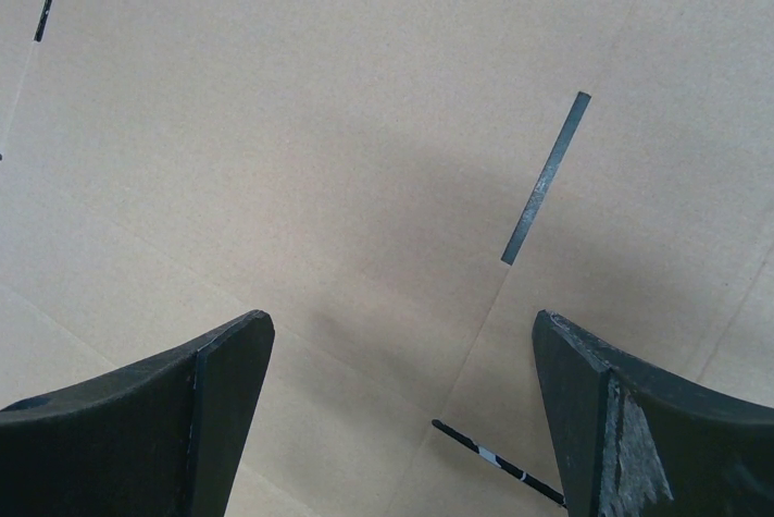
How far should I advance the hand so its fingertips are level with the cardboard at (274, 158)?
Close to 0.071 m.
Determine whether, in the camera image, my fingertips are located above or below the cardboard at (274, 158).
The fingertips appear below the cardboard at (274, 158) in the camera image.
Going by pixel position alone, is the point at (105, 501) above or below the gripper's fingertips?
The point at (105, 501) appears below the gripper's fingertips in the image.
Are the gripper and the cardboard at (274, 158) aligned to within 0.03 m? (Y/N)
N.
